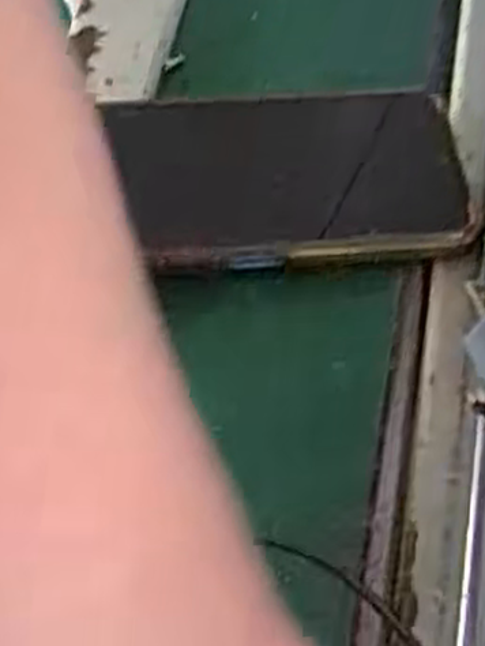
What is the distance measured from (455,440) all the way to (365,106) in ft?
0.452

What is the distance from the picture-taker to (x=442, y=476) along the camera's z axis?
0.312 m

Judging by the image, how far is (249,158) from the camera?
401mm

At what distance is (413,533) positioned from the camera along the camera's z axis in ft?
0.984

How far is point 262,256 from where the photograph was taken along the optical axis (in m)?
0.356

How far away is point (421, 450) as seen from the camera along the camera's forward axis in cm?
32.0

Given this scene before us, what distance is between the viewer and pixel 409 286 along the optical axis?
1.176ft

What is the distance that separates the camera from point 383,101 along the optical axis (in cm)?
39.8

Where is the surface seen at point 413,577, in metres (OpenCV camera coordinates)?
(0.049, 0.072, 0.293)

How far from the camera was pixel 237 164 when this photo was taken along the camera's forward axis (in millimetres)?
400

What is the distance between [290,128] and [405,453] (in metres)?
0.138

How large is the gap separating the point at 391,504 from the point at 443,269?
0.308ft

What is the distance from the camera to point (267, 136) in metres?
0.399

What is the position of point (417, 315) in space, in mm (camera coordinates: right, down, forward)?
(58, -2, 353)

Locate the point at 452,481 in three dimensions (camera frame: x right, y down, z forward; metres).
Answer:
(0.062, 0.047, 0.310)
